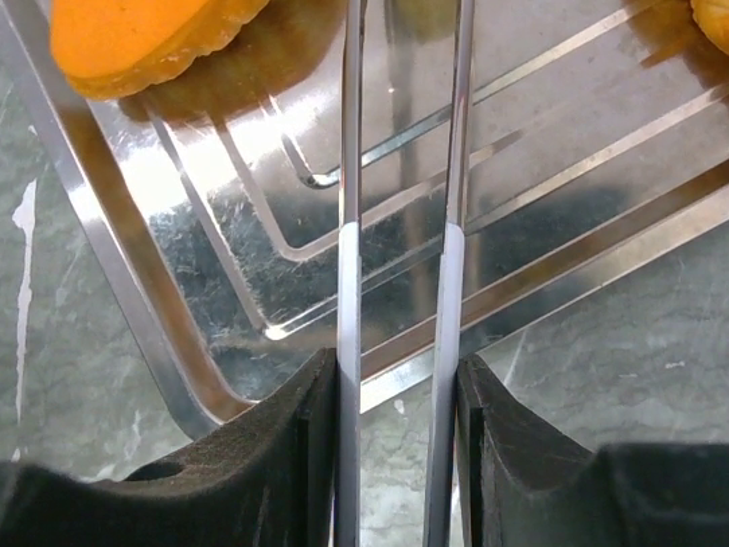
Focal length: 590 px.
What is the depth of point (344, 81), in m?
0.205
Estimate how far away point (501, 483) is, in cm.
7.1
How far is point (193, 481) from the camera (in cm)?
6.9
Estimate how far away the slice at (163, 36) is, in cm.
20.6
